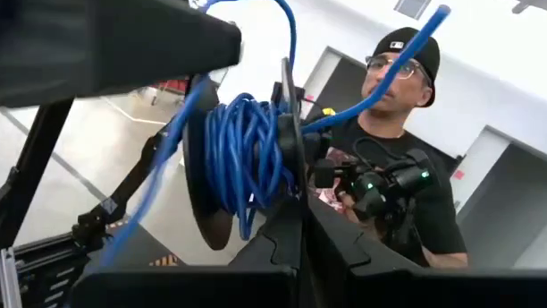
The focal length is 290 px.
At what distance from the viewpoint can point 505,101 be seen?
275.9 cm

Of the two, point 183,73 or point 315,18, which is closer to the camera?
point 183,73

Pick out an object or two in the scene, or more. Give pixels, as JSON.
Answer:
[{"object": "blue cord", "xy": [244, 160]}, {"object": "person", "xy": [385, 126]}]

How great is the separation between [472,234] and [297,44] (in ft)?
9.10

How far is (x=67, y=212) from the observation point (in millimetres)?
1974

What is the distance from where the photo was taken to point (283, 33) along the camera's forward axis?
3391mm

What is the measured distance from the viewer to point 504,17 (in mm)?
2698

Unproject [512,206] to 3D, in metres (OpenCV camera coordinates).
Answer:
(2.364, 0.518, 2.830)

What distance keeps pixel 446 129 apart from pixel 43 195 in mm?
3544

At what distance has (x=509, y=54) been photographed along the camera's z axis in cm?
271.2

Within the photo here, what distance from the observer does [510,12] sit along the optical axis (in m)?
2.68

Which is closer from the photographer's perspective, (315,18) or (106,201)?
(106,201)

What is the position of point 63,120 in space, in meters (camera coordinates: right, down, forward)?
(-0.385, -0.061, 0.524)

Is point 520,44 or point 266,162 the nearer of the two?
point 266,162

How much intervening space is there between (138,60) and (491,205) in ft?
11.89

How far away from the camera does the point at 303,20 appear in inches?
130.15

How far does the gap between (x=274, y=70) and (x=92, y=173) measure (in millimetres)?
2201

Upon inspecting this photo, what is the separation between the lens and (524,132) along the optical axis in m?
2.74
